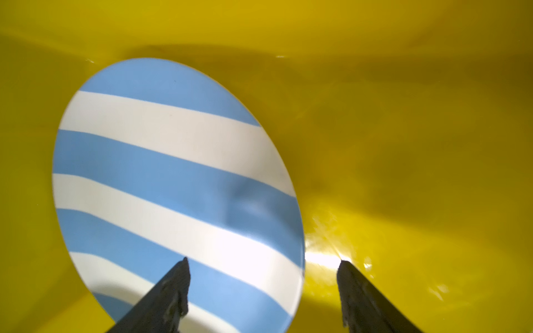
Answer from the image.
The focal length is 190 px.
If the camera rolled a half turn around its lens axis, which side of the image would the blue-and-white striped plate seen at <173, 184> be on, right or left?
=> Right
Counting pixel columns from the left edge, does the yellow plastic bin seen at <386, 90> come after the middle column?
=> Yes
